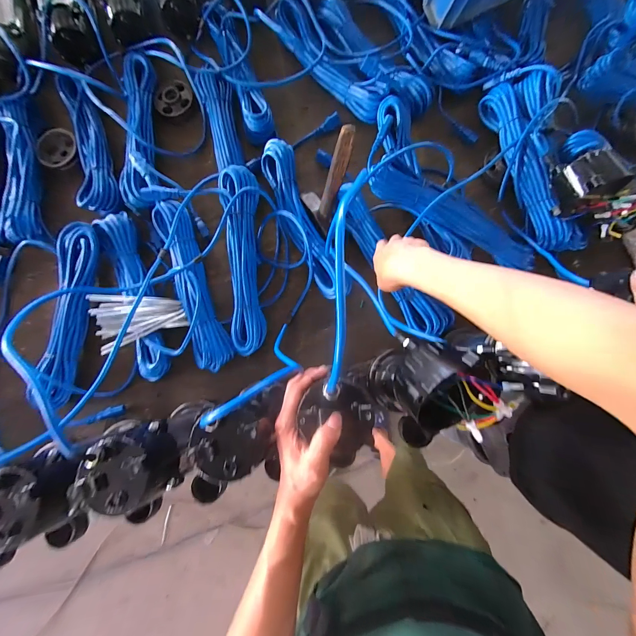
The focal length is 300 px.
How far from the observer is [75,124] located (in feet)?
2.147

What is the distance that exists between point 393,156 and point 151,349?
557 millimetres

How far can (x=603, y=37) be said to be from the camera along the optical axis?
0.641 metres

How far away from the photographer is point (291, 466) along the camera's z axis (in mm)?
324

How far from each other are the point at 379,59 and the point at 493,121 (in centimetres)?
26.9

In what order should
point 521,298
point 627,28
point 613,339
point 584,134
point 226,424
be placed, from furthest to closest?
point 627,28
point 584,134
point 226,424
point 521,298
point 613,339

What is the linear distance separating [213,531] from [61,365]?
3.791 ft

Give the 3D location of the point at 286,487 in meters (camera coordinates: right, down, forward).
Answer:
(-0.035, 0.189, 0.331)

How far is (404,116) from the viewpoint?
58.2cm

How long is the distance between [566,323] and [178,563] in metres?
1.707

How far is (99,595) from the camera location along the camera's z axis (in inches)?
50.03

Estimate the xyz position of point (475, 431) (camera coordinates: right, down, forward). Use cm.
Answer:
(16.0, 11.6, 30.0)

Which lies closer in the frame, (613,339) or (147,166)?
(613,339)

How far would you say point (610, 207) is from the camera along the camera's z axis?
0.498 m

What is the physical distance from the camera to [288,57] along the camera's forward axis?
0.730m

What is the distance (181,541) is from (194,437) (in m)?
1.363

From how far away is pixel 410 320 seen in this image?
54.7 centimetres

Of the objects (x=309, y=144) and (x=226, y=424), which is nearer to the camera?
(x=226, y=424)

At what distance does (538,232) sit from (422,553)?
0.576 m

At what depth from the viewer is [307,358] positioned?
0.608 metres

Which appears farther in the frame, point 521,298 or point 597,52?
point 597,52

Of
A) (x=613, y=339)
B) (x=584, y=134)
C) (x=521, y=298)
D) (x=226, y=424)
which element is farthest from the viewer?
(x=584, y=134)

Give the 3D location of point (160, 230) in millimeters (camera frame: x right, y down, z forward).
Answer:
(-322, -178, 604)
